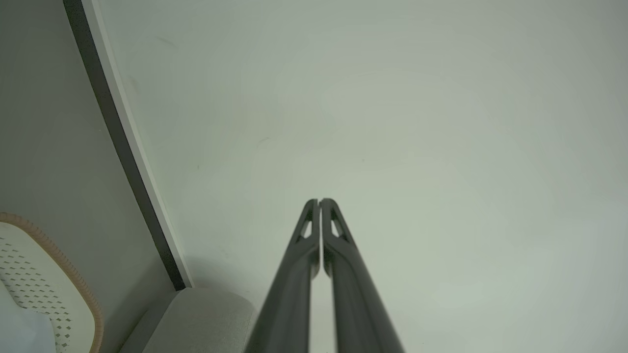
<question>I'd like the distance from the camera to the point at (548, 24). Answer in cm. Write numbers in words.</question>
<answer>Forty-four centimetres</answer>
<question>is the point at (507, 170) further away than 100 centimetres from cam
Return a boolean.</question>
<answer>False</answer>
<question>quick q: the point at (111, 138) under 30 centimetres from the cam? Return a boolean.</question>
<answer>False</answer>
<question>Between the point at (221, 234) and the point at (239, 339), which is further from where the shot was taken?</question>
<answer>The point at (221, 234)</answer>
<question>Can you tell how far the point at (580, 235) is from the camera (cm)? Write numbers in words.</question>
<answer>Sixty-eight centimetres</answer>
